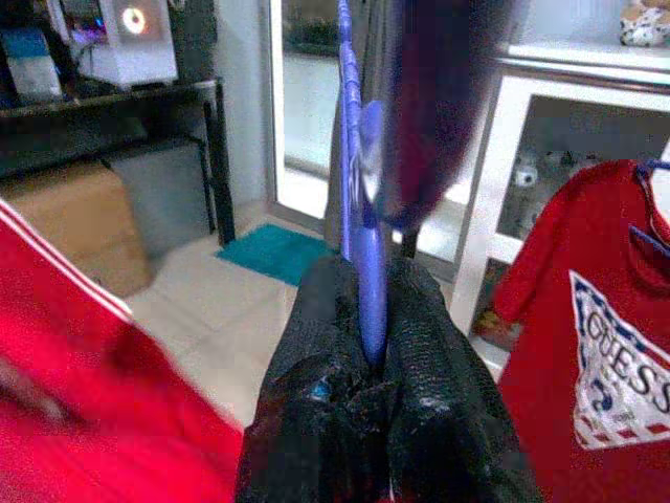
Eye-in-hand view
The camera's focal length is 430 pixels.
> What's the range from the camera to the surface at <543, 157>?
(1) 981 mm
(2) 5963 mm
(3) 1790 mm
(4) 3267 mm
(1)
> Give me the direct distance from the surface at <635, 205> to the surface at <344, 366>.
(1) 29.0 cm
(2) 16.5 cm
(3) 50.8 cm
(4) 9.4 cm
(3)
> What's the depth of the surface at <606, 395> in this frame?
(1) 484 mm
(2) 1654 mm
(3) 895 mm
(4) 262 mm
(1)
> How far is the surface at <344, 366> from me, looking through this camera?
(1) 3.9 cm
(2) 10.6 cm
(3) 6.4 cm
(3)
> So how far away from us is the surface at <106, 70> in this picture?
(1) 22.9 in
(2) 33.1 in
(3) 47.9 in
(3)
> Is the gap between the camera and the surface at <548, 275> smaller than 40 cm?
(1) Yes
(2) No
(2)
